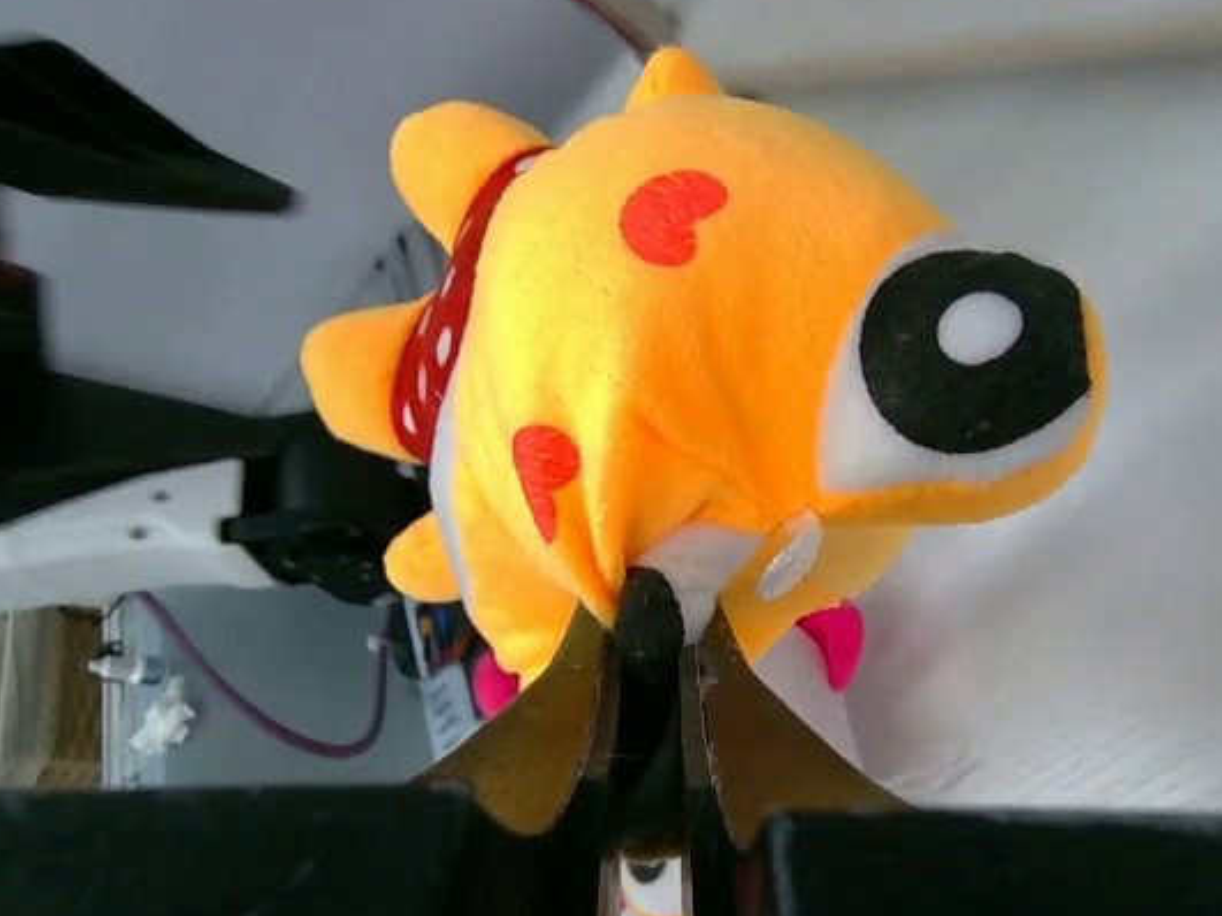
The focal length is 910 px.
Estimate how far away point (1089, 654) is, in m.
0.313
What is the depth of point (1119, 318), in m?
0.334
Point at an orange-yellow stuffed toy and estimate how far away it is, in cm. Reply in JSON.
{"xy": [709, 360], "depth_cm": 12.1}
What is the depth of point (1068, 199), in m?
0.358
